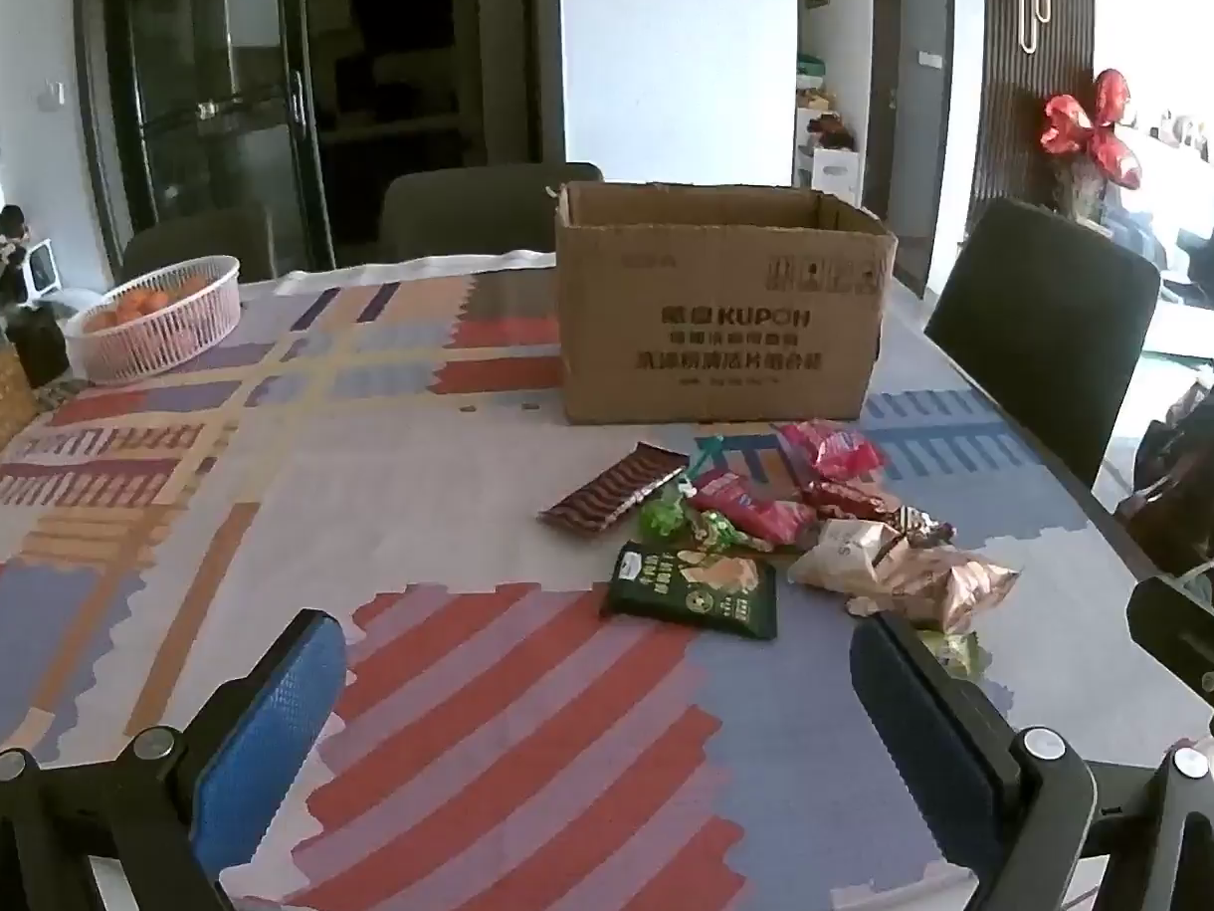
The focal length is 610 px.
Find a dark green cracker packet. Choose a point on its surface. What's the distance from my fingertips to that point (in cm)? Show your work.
Where the fingertips would meet: at (597, 600), depth ≈ 13.1 cm
Dark green cracker packet: at (729, 592), depth ≈ 30.1 cm
Forward = object depth - fingertip depth = 30.1 - 13.1 = 17.0 cm
Right of the fingertips ≈ 6.7 cm
Down from the fingertips ≈ 4.3 cm
Straight-line distance = √(forward² + right² + down²) = √(17.0² + 6.7² + 4.3²) = 18.8 cm
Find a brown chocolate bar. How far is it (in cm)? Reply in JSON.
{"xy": [646, 467], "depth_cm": 38.9}
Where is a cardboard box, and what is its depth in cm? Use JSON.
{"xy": [702, 301], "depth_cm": 39.2}
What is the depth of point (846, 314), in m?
0.395
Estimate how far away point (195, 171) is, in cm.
150.6
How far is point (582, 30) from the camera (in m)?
1.263
